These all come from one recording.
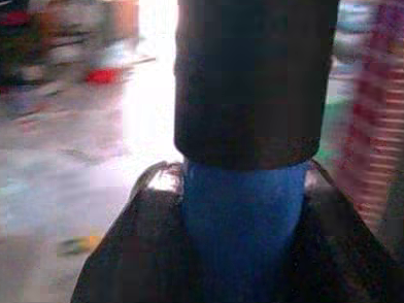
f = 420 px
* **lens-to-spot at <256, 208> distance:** 6.4 cm
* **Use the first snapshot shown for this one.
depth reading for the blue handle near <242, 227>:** 6.5 cm
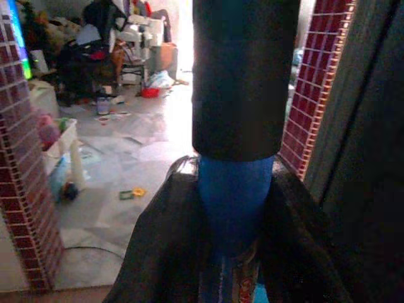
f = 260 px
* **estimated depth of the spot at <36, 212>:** 77.9 cm
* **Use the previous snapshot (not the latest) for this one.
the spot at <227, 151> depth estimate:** 6.1 cm
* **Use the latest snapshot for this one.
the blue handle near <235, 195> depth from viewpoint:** 6.4 cm
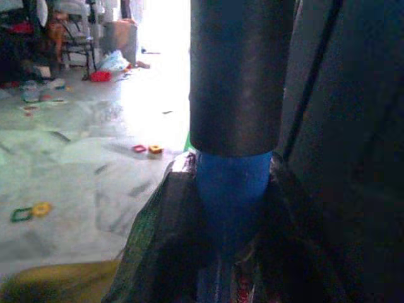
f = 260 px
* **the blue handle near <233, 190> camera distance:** 6.6 cm
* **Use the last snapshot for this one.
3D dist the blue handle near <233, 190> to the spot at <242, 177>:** 0.4 cm
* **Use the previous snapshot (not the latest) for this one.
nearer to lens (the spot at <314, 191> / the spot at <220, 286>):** the spot at <220, 286>
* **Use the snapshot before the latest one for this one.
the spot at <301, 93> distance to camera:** 81.7 cm
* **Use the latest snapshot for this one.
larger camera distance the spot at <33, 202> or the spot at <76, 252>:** the spot at <33, 202>
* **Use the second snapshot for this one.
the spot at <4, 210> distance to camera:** 70.7 cm
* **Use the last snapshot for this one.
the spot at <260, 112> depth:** 6.1 cm
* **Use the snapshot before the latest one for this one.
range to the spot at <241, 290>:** 8.8 cm
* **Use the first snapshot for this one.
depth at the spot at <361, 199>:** 85.0 cm
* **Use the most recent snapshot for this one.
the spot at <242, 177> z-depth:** 6.5 cm
